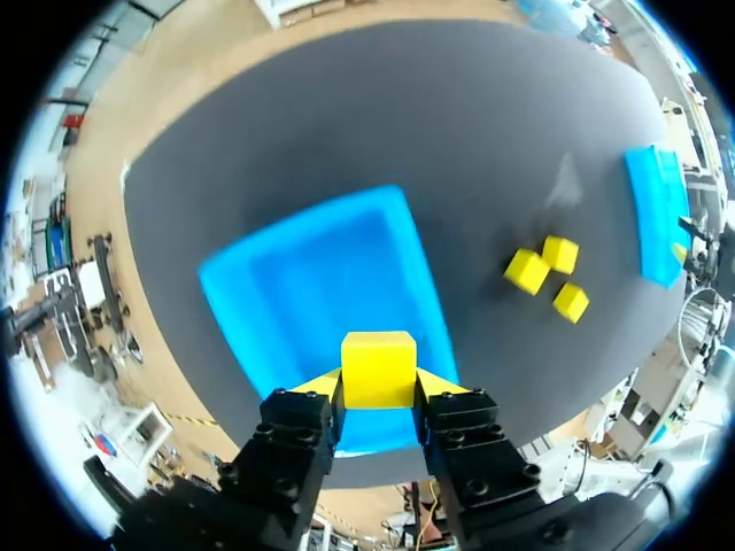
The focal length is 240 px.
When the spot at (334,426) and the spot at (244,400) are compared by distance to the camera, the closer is the spot at (334,426).
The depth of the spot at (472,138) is 196 mm.
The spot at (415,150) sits 201 mm from the camera.
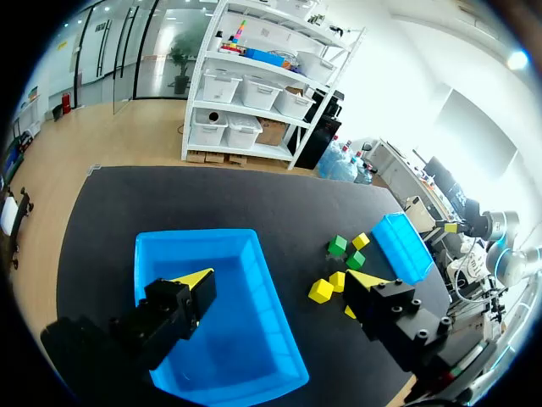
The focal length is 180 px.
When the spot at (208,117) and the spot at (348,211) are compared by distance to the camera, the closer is the spot at (348,211).
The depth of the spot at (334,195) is 543 mm.
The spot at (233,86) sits 1064 mm from the camera.
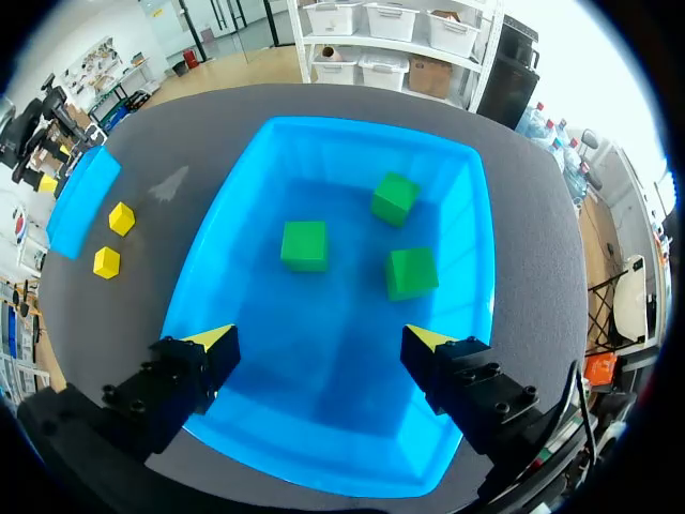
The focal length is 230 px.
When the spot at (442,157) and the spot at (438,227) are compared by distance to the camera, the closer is the spot at (442,157).
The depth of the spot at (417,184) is 175 mm.
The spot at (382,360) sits 148 mm from the camera.
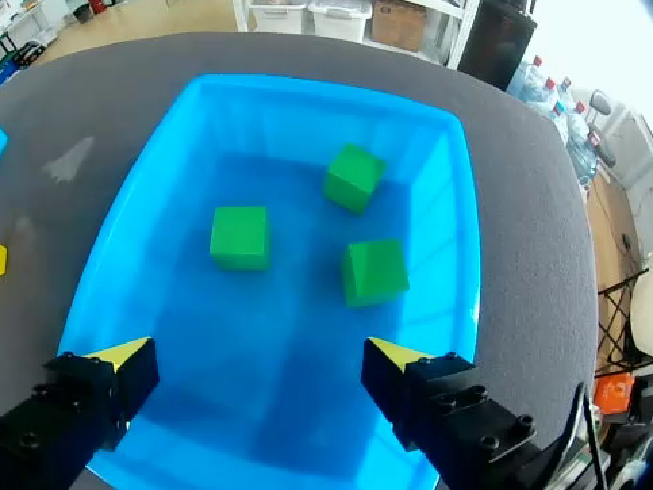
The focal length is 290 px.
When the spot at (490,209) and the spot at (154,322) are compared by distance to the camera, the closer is the spot at (154,322).
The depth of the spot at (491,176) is 229 mm.
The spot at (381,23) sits 1110 mm from the camera.
